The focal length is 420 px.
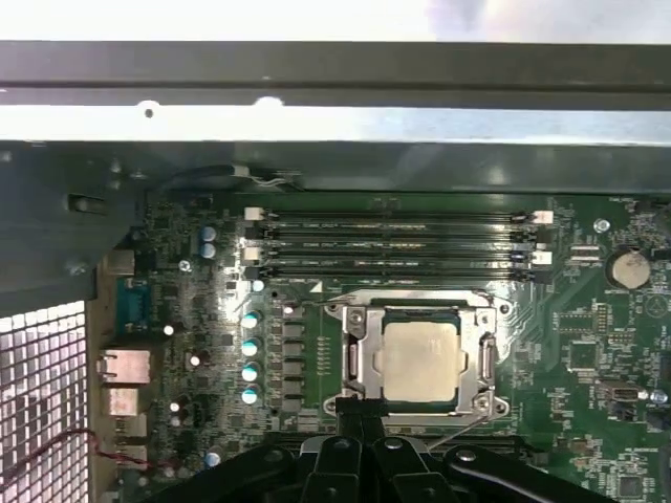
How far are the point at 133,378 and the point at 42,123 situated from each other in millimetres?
160

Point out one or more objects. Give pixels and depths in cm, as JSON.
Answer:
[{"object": "motherboard socket", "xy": [420, 358], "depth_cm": 22.5}]

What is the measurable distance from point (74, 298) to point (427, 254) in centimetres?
17.7

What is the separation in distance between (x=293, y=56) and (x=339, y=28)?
0.19 m

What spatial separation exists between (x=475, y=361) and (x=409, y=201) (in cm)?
9.5

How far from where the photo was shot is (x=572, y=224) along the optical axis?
0.23 meters

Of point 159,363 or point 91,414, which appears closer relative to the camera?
point 91,414

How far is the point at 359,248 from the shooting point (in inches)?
9.08

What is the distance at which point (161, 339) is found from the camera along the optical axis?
0.741ft

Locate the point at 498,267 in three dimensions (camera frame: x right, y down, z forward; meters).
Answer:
(0.090, 0.006, 0.229)

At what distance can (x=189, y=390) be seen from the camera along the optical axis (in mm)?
237

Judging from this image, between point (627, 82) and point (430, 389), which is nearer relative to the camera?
point (627, 82)

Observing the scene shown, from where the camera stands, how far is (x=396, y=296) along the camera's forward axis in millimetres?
231

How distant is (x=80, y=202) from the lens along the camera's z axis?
148mm

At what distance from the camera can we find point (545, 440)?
235 millimetres

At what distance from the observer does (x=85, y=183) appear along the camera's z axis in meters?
0.15

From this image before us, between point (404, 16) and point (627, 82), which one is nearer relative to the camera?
point (627, 82)

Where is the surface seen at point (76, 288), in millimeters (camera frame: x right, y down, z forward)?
(-120, 15, 190)
